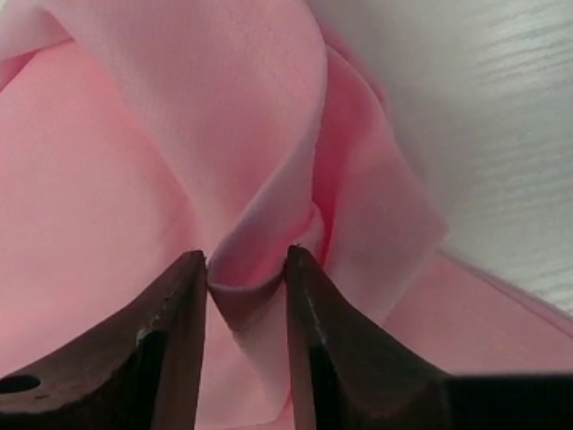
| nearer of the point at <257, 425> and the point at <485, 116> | The point at <485, 116> |
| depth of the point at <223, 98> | 16.3 centimeters |
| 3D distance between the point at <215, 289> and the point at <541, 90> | 10.0 centimeters |
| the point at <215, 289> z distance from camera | 14.4 centimeters |
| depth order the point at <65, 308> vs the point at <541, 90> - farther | The point at <65, 308> |
